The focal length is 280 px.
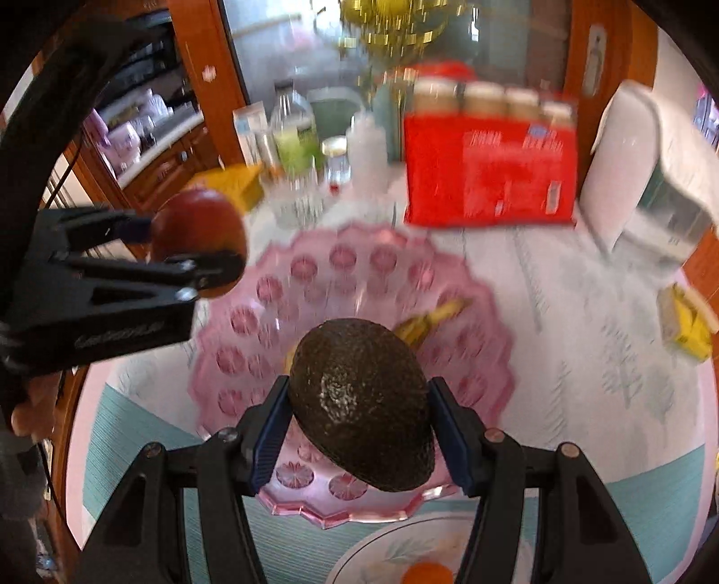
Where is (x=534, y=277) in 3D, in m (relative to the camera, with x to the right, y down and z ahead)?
(0.230, -0.042, 0.308)

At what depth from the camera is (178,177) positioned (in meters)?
1.091

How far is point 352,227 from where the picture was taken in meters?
0.285

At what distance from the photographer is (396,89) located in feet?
1.203

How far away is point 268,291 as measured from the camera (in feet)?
0.911

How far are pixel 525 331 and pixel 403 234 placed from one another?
176 millimetres

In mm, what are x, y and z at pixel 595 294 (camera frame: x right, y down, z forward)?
(334, -20, 283)

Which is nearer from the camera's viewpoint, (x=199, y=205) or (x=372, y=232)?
(x=199, y=205)

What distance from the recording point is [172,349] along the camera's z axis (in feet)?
0.987

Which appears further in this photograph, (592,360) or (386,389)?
(592,360)

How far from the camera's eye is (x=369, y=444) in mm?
87

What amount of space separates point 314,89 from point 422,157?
302 millimetres

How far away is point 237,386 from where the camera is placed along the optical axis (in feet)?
0.753

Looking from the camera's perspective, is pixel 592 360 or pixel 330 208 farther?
pixel 330 208

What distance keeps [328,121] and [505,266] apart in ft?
1.231

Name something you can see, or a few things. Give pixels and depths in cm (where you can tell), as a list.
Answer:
- white plate (390, 552)
- white appliance (651, 179)
- dark avocado (362, 404): 9.0 cm
- red carton (490, 179): 29.3 cm
- apple (197, 233): 12.9 cm

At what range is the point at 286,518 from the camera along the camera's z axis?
194 mm

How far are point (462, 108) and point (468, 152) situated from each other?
5.9 centimetres
